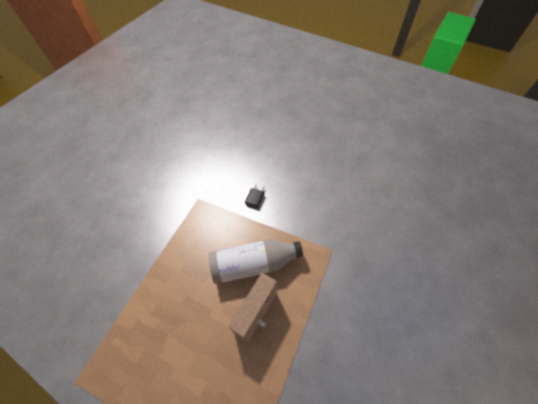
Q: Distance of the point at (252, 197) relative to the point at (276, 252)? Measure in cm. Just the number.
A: 16
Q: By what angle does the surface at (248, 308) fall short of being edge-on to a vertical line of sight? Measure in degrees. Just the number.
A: 90
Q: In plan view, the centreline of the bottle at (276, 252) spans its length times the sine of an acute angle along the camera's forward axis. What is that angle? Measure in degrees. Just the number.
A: 12
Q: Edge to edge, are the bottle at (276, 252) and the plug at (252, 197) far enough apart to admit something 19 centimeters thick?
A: no
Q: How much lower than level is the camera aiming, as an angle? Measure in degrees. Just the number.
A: 58
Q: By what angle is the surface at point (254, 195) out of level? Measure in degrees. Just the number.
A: 0
